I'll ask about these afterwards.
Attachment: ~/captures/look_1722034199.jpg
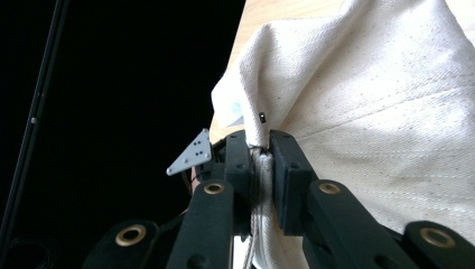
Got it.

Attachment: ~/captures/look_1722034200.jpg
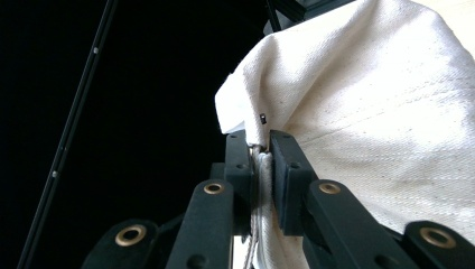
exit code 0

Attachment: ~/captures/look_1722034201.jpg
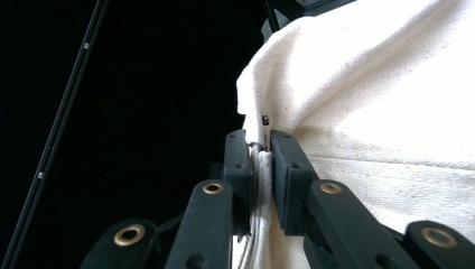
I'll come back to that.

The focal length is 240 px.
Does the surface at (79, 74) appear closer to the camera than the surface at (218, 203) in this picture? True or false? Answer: false
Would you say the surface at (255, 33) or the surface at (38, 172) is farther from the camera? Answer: the surface at (255, 33)
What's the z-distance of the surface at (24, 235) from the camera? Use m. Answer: around 0.888 meters
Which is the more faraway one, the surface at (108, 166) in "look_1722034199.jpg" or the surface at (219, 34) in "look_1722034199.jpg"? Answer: the surface at (219, 34) in "look_1722034199.jpg"
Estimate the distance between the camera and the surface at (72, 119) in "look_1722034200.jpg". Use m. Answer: around 0.950 meters
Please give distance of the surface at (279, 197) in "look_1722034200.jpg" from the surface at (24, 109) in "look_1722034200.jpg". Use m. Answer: around 1.118 meters
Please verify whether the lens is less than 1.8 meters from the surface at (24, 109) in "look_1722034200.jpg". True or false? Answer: true
